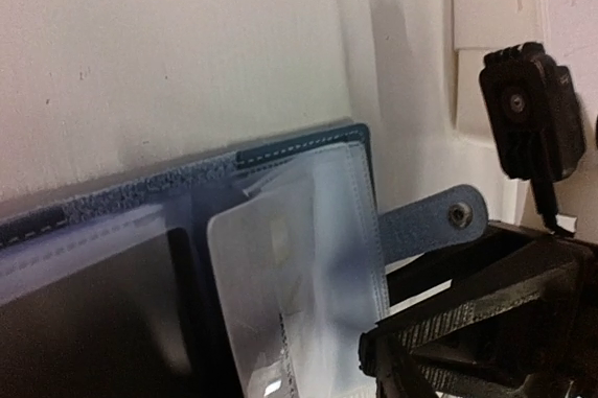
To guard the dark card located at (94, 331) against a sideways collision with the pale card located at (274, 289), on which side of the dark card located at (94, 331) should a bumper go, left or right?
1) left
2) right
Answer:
2
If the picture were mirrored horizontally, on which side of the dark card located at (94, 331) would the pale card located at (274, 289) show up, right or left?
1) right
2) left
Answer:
2
